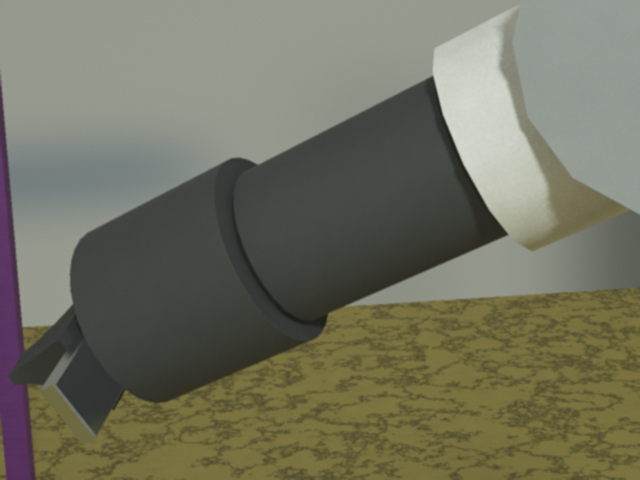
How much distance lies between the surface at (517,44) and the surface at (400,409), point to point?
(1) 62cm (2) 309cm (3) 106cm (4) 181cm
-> 2
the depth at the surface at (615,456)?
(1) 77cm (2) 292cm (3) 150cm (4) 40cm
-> 2
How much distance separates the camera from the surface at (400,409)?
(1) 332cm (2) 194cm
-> 1
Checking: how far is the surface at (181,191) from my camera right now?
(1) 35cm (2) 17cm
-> 1
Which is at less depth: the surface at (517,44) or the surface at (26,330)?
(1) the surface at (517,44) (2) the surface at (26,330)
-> 1
